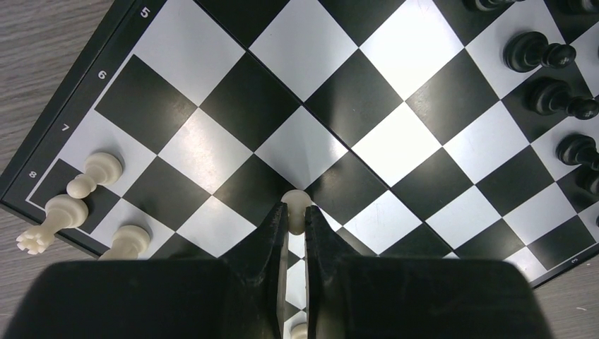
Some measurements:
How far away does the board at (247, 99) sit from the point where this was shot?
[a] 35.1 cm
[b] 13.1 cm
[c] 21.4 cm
b
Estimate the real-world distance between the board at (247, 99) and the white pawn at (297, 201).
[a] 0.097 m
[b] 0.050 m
b
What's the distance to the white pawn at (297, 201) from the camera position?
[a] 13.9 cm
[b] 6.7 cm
a
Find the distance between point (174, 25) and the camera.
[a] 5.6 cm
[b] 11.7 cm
b
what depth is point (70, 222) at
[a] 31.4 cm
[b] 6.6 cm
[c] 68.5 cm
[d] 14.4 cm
d
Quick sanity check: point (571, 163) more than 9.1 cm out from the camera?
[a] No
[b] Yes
b
